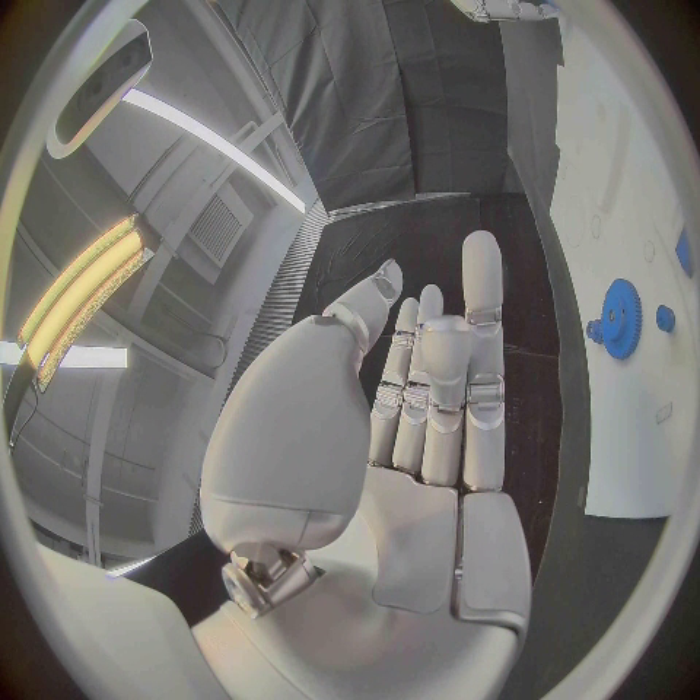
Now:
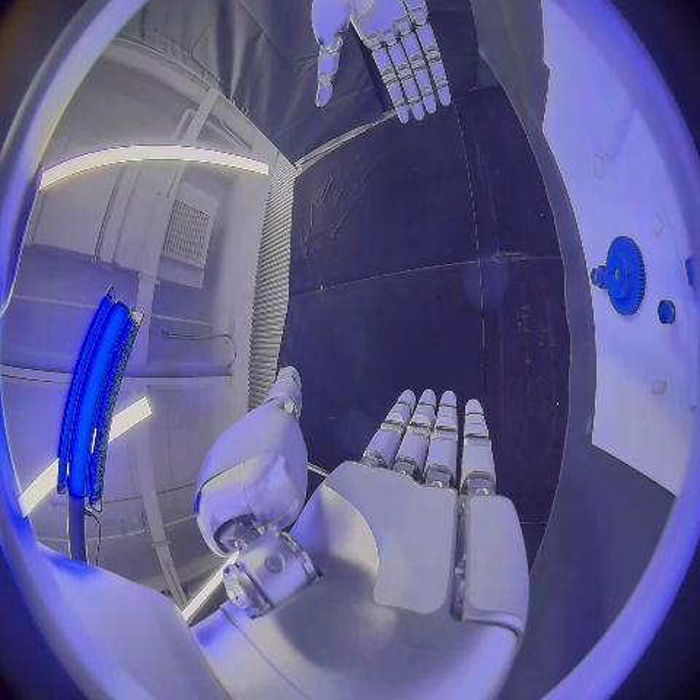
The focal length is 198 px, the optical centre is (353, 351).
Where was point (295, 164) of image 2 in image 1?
[329, 213]
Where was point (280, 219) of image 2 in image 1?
[302, 256]
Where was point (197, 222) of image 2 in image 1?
[229, 224]
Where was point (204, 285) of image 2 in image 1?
[217, 284]
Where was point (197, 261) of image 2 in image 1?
[217, 259]
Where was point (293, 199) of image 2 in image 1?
[319, 242]
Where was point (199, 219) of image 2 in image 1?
[231, 223]
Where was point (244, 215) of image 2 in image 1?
[271, 239]
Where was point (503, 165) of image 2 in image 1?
[513, 264]
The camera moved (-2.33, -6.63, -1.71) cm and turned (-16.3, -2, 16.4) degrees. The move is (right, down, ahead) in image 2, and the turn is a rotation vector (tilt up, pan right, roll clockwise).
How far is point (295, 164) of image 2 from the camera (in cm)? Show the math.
In image 1: (329, 213)
Lens distortion: too large to triangulate
Depth by eye ~ 112.4 cm
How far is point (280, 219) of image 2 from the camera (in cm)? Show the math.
In image 1: (302, 256)
Lens distortion: too large to triangulate
Depth by eye ~ 119.0 cm
